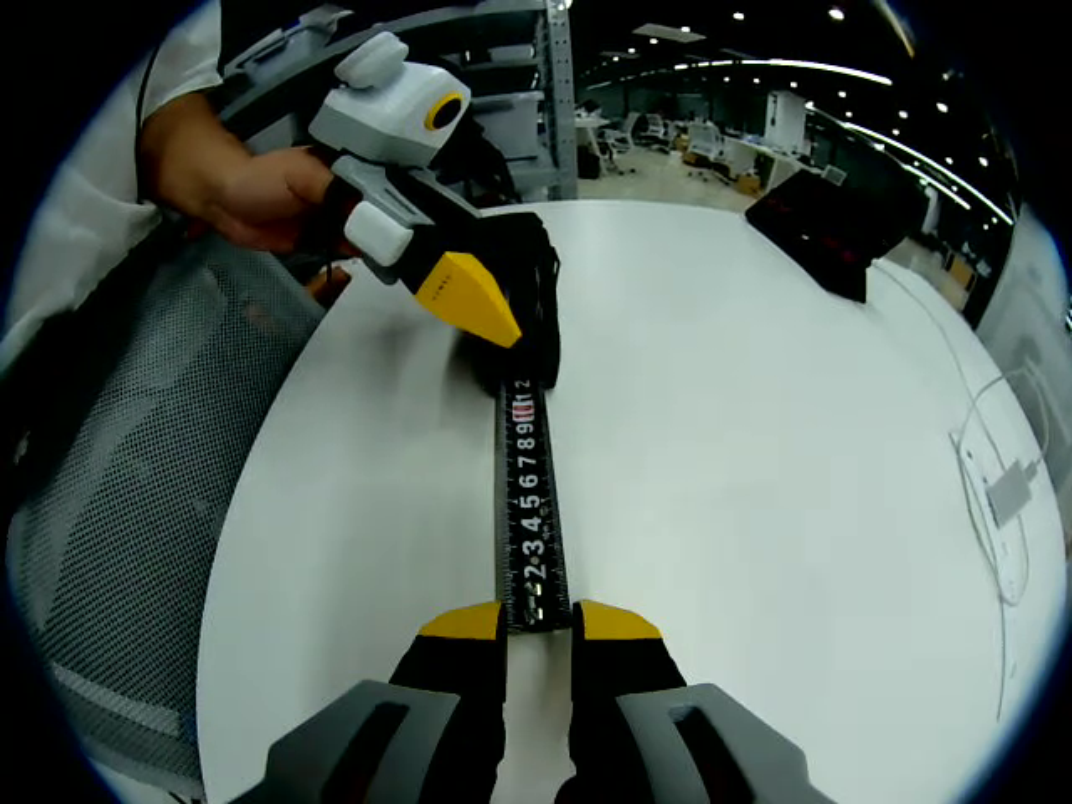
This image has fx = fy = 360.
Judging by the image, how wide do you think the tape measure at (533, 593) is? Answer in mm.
Around 23 mm.
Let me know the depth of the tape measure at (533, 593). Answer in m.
Around 0.11 m.
